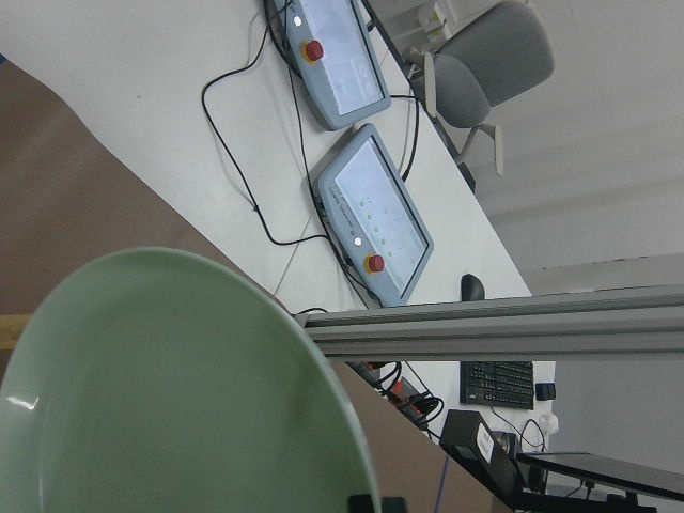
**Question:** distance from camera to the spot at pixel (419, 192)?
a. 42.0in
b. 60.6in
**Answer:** a

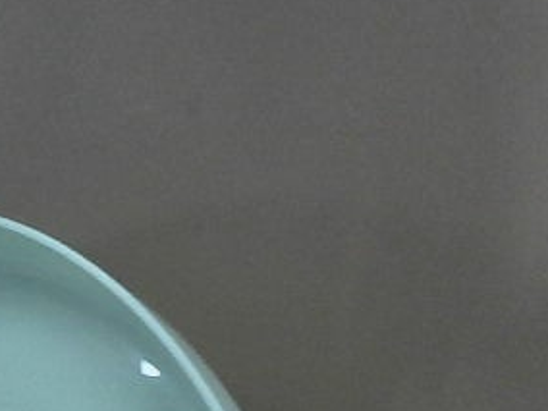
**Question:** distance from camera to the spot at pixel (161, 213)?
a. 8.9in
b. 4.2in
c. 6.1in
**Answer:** a

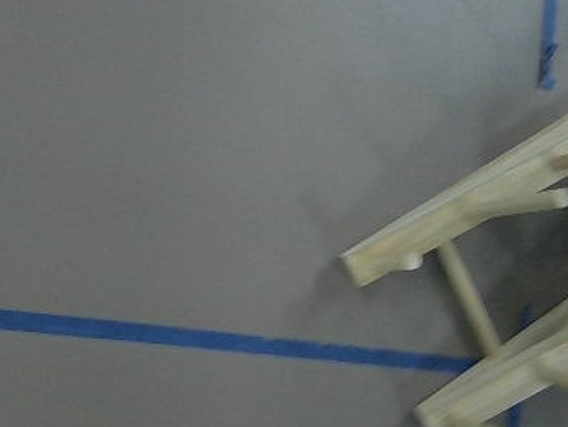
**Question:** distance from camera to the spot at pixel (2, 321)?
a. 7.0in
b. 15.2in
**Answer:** b

